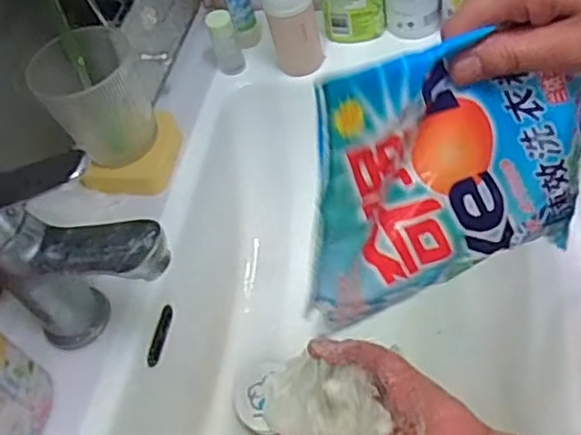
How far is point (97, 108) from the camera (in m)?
0.531
